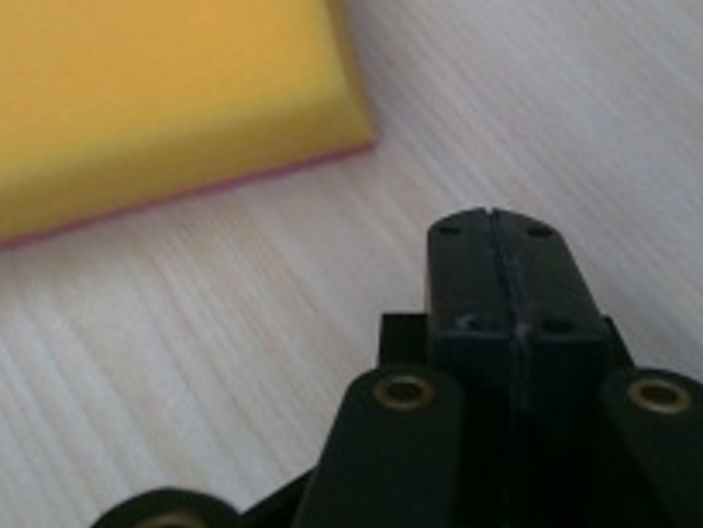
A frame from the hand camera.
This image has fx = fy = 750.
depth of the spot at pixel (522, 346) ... 8 centimeters
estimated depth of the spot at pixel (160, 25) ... 12 centimeters
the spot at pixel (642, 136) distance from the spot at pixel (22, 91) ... 11 centimeters
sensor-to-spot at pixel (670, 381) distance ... 7 centimeters
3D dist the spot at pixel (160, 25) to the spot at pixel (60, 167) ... 3 centimeters
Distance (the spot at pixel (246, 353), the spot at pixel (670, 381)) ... 9 centimeters
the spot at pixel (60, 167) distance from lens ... 13 centimeters
